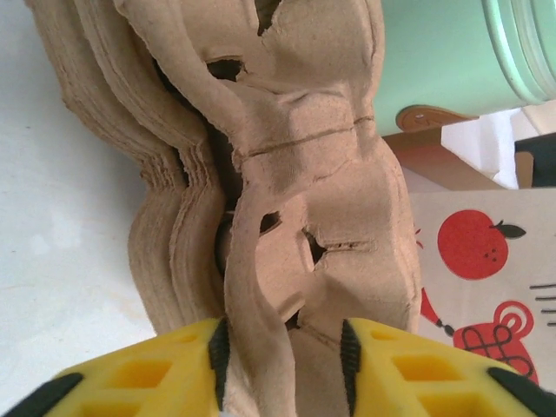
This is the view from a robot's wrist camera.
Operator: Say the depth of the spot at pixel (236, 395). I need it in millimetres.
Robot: I'd estimate 100 millimeters.
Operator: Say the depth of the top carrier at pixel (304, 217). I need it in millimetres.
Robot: I'd estimate 163 millimeters.
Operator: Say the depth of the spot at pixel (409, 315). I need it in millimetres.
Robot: I'd estimate 151 millimeters.
